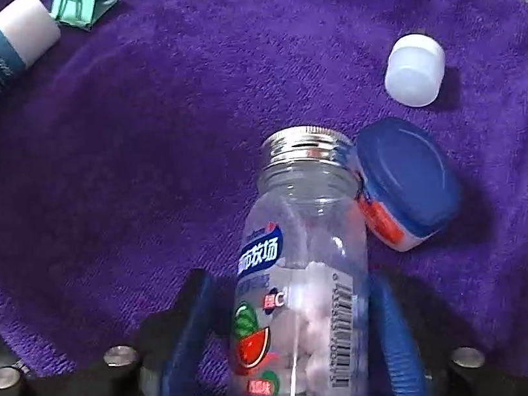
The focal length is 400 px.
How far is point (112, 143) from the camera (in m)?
0.155
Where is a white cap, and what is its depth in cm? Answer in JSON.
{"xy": [415, 69], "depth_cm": 14.4}
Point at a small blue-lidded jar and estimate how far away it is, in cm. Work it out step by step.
Location: (408, 183)
Edge pixels: (370, 124), (430, 238)
Size in the image = √((430 − 370)² + (238 − 124)²) = 129 px
True size ≈ 3.7 cm
Depth = focal length × true size ÷ size in the image = 400 × 3.7 ÷ 129 = 11.5 cm
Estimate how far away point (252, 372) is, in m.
0.087
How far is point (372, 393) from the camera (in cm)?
10.8
